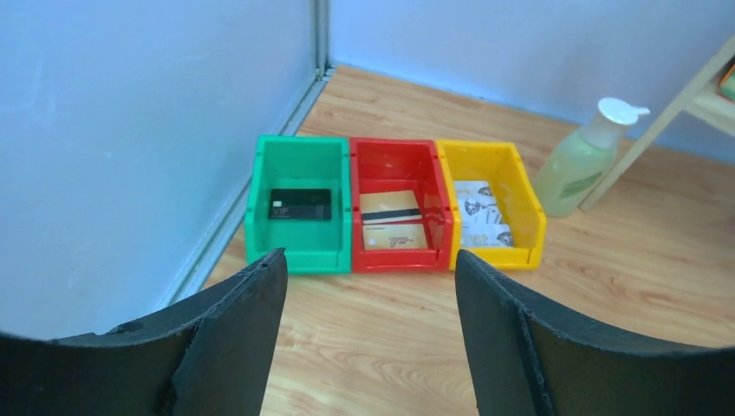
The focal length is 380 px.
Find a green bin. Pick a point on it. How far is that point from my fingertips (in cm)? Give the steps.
Where the fingertips would meet: at (370, 255), depth ≈ 14.9 cm
Green bin: at (299, 162), depth ≈ 52.4 cm
Ahead = object depth - fingertip depth = 52.4 - 14.9 = 37.5 cm
Right of the fingertips ≈ -10.3 cm
Down from the fingertips ≈ -8.6 cm
Straight-line distance = √(ahead² + right² + down²) = √(37.5² + (-10.3)² + (-8.6)²) = 39.8 cm
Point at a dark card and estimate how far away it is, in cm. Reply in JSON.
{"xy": [297, 204], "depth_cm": 52.8}
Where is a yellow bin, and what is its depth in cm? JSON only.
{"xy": [476, 160], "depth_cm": 55.3}
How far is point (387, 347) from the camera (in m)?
0.428
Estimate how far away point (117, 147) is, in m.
0.341
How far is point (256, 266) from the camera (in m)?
0.118
